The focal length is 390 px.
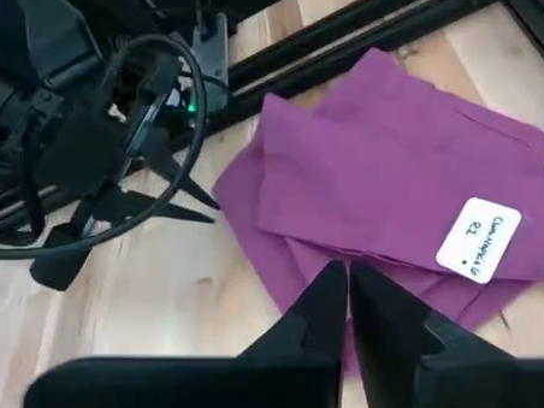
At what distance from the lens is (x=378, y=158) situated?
0.311 meters

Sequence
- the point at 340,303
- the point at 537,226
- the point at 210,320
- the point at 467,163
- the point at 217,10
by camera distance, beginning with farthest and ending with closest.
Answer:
the point at 217,10 → the point at 210,320 → the point at 467,163 → the point at 537,226 → the point at 340,303

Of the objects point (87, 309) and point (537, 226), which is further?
point (87, 309)

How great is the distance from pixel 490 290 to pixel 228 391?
0.810 feet

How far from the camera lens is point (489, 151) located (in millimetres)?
271

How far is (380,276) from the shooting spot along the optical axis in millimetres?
90

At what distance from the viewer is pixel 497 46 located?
31.4cm

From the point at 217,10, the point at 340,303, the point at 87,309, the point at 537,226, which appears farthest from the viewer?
the point at 217,10

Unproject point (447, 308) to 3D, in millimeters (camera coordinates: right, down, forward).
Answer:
(112, 67, 239)

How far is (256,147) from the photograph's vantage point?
0.376 m

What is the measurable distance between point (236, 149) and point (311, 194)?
0.129 meters

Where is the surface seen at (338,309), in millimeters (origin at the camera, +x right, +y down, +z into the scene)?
(13, 20, 72)

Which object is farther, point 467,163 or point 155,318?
point 155,318

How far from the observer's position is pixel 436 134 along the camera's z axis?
0.302m

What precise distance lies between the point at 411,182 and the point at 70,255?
9.67 inches

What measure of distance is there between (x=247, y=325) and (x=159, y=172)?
0.137 m

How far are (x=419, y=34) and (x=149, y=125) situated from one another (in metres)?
0.263

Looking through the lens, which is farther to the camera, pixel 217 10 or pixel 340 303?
pixel 217 10

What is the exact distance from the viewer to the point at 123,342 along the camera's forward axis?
372mm

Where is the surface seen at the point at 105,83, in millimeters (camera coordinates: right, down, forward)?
(-104, -75, 253)

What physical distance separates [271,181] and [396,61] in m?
0.167

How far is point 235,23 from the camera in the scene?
53.3cm

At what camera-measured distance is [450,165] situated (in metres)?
0.281
